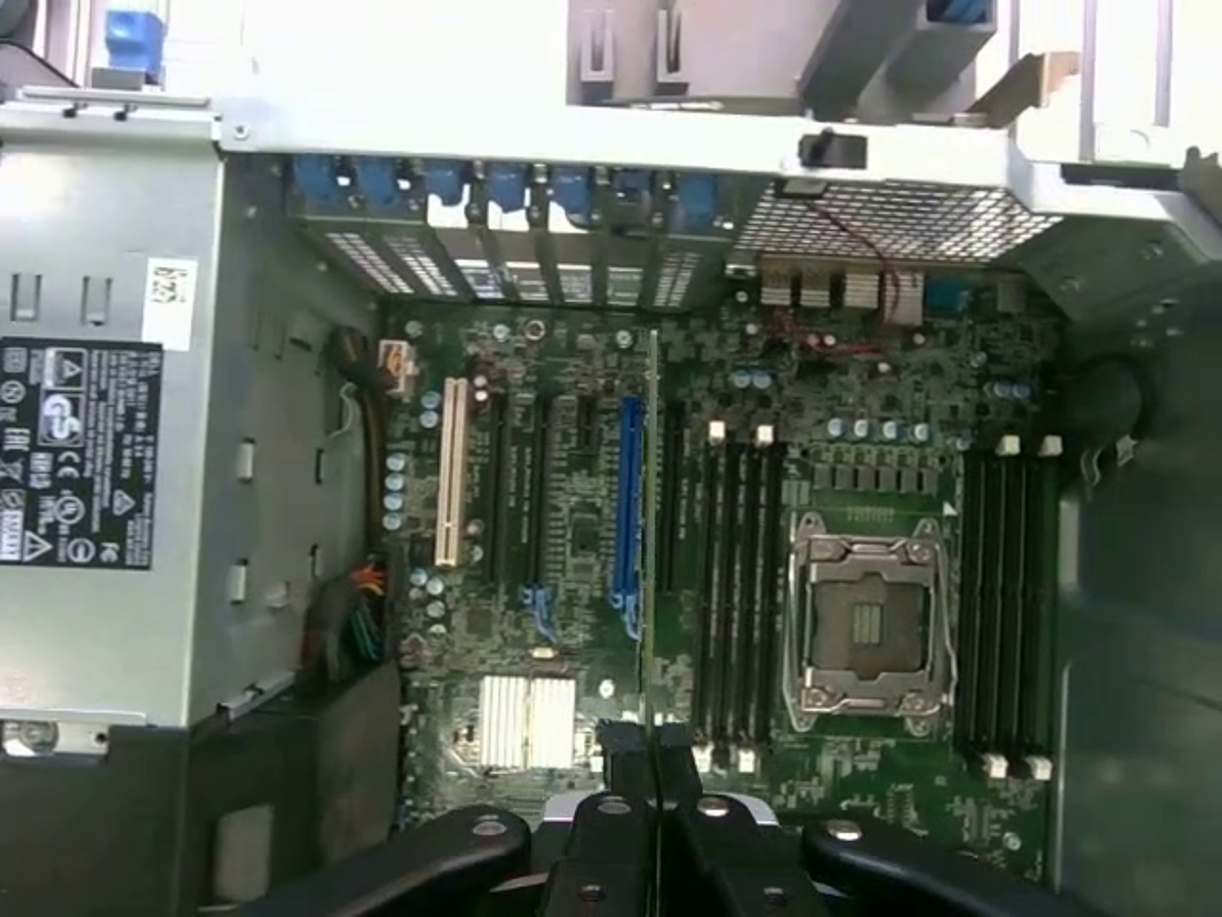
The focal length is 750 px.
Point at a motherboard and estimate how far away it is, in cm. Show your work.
Pixel: (753, 516)
Opposite edges: (390, 560), (1051, 576)
Apparent size = √((1051 − 390)² + (576 − 560)²) = 661 px
Physical size ≈ 31.1 cm
Distance = focal length × physical size / apparent size = 750 × 31.1 / 661 = 35.3 cm
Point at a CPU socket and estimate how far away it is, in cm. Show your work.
Pixel: (867, 610)
Opposite edges: (866, 713), (872, 538)
Apparent size = √((872 − 866)² + (713 − 538)²) = 175 px
Physical size ≈ 8.2 cm
Distance = focal length × physical size / apparent size = 750 × 8.2 / 175 = 35.1 cm
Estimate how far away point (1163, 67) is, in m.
0.39
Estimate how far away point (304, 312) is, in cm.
27.5
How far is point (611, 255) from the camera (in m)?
0.28
